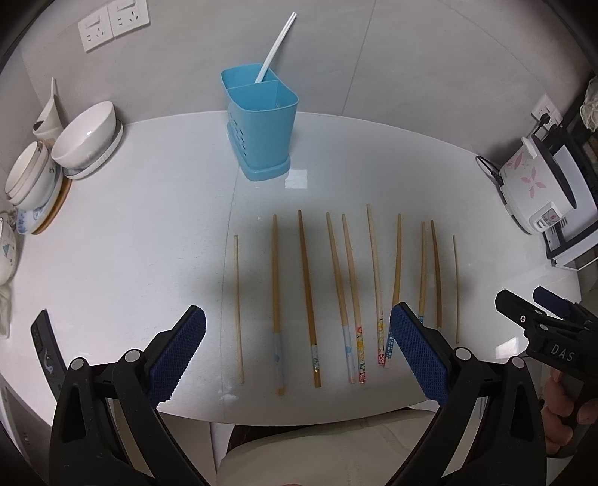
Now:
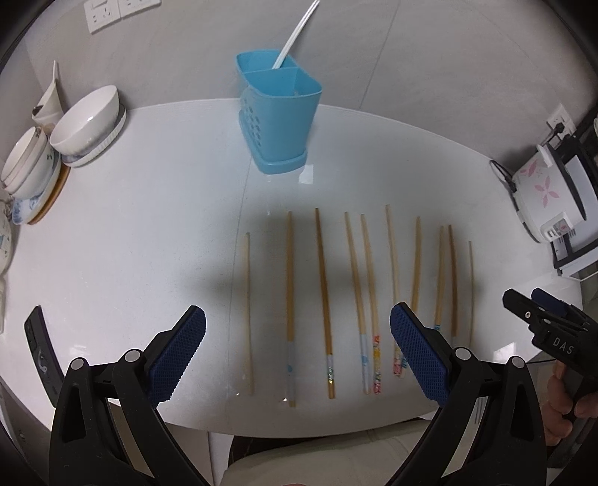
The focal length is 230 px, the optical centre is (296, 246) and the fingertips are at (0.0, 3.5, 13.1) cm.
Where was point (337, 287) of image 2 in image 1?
[320, 283]
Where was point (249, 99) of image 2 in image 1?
[233, 113]
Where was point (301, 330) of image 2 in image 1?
[287, 323]
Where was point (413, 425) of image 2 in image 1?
[402, 415]
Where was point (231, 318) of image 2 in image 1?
[222, 314]
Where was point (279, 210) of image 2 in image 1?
[265, 213]
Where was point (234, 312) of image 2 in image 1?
[225, 307]
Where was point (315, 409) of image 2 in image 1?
[302, 397]
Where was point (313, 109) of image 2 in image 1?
[291, 120]
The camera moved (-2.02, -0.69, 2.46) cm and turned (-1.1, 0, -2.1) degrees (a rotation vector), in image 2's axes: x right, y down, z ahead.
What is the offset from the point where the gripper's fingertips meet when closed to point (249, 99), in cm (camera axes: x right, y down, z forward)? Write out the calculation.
Match in image 1: (233, 113)
Lens distortion: too large to triangulate
Depth: about 23.7 cm
Right of the camera: about -5.8 cm
Down from the camera: about -18.2 cm
From the fingertips = (right, down, depth) - fingertips = (-5.8, -18.2, 23.7) - (0.0, 3.5, 13.1) = (-5.8, -21.7, 10.6) cm
Would the fingertips close on that exact spot? no
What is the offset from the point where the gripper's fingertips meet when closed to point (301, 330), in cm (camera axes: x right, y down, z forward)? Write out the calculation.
Match in image 1: (287, 323)
Lens distortion: small
Without the rotation = (287, 323) rotated by (1.1, 0, 2.1) degrees = (284, 318)
Parallax in x = 284 - 301 = -17 px
Pixels from centre = 284 - 296 = -12 px
Depth = (focal length * move right - pixels from centre * move ahead) / parallax = (230 * (-2.02) - (-12) * 2.46) / (-17) = (-464.6 - (-29.52)) / (-17) = -435.08 / (-17) = 25.6 cm
Right of the camera: about 0.6 cm
Down from the camera: about 9.8 cm
From the fingertips = (right, down, depth) - fingertips = (0.6, 9.8, 25.6) - (0.0, 3.5, 13.1) = (0.6, 6.3, 12.5) cm
Would the fingertips close on that exact spot? no
